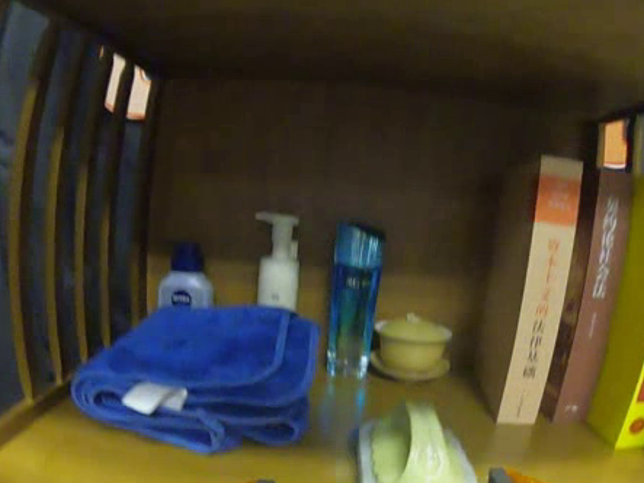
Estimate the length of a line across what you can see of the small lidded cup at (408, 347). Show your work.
True size ≈ 7.6 cm
Endpoints: (377, 344), (448, 351)
Size in the image = √((448 − 377)² + (351 − 344)²) = 71 px
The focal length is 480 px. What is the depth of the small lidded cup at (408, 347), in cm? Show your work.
Depth = focal length × true size / size in the image = 480 × 7.6 / 71 = 51.4 cm
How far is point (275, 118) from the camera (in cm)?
51.8
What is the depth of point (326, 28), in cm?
34.2
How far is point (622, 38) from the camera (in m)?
0.272
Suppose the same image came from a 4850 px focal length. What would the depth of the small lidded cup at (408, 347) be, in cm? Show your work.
Depth = focal length × true size / size in the image = 4850 × 7.6 / 71 = 519.2 cm
